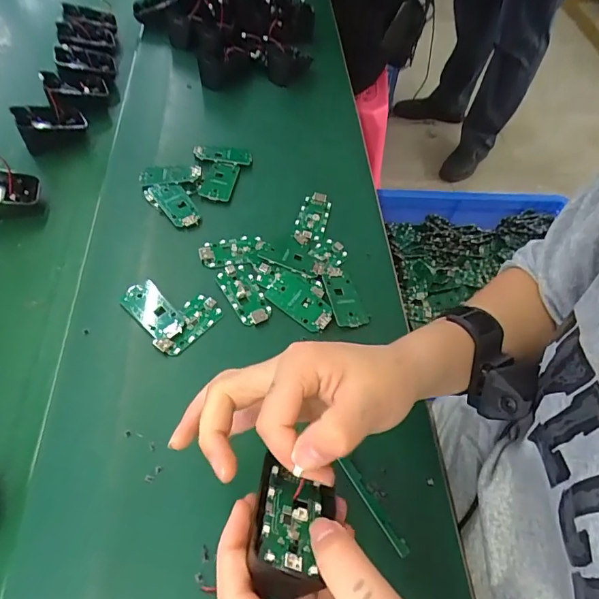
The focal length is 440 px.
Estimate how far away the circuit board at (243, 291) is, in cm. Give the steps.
Edge pixels: (226, 265), (261, 323)
Actual size ≈ 6.2 cm
Size in pixels = √((261 − 226)² + (323 − 265)²) = 68 px
Distance from the camera = focal length × actual size ÷ size in pixels = 440 × 6.2 ÷ 68 = 40.1 cm
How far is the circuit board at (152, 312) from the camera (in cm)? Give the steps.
Edge pixels: (130, 286), (177, 335)
Actual size ≈ 5.8 cm
Size in pixels = √((177 − 130)² + (335 − 286)²) = 68 px
Distance from the camera = focal length × actual size ÷ size in pixels = 440 × 5.8 ÷ 68 = 37.5 cm
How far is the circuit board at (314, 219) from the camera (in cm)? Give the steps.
Edge pixels: (318, 192), (305, 246)
Actual size ≈ 5.8 cm
Size in pixels = √((318 − 305)² + (246 − 192)²) = 56 px
Distance from the camera = focal length × actual size ÷ size in pixels = 440 × 5.8 ÷ 56 = 45.6 cm
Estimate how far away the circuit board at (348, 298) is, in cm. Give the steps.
Edge pixels: (337, 276), (355, 328)
Actual size ≈ 5.1 cm
Size in pixels = √((355 − 337)² + (328 − 276)²) = 55 px
Distance from the camera = focal length × actual size ÷ size in pixels = 440 × 5.1 ÷ 55 = 40.8 cm
